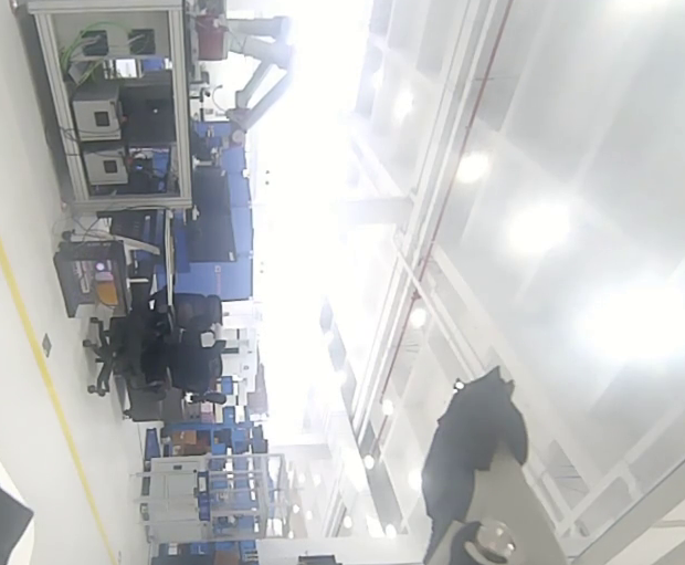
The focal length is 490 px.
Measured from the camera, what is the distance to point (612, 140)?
5515mm

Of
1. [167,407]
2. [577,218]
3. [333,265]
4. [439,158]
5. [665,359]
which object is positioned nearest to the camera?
[167,407]

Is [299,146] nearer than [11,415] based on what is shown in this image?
No

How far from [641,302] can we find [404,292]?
3.193m

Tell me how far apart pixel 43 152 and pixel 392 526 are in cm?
718.1

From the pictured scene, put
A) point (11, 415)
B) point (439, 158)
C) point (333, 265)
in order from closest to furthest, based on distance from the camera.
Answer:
1. point (11, 415)
2. point (439, 158)
3. point (333, 265)

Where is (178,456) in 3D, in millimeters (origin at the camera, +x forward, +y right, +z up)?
(5703, -2076, -2208)

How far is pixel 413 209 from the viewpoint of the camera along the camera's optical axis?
7870 mm

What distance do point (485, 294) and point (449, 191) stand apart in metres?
1.482

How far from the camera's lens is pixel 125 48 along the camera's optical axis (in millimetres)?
2809

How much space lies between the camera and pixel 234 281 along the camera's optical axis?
4614 millimetres

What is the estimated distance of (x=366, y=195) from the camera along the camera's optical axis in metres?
7.988

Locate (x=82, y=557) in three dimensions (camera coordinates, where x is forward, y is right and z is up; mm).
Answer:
(2839, -1787, -1912)

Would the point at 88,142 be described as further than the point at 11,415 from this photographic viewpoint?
Yes

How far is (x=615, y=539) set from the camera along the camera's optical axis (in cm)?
537.2

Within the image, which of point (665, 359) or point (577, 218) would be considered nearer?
point (665, 359)

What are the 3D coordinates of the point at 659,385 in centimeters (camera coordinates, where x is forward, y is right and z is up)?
(520.5, 269.6, -101.2)

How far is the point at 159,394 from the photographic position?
419.9 cm

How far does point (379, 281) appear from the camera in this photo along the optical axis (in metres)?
8.303

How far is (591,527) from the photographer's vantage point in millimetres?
5972

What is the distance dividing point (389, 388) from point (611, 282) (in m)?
3.649

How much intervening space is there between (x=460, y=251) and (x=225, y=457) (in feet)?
13.692

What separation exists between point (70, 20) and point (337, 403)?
638.5cm
